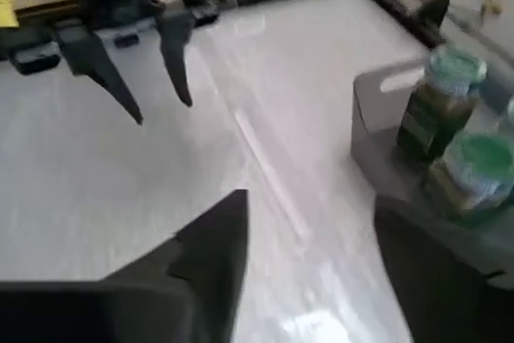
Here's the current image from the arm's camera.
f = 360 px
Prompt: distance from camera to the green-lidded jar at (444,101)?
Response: 290 mm.

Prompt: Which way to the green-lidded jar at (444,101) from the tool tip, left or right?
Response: Right.

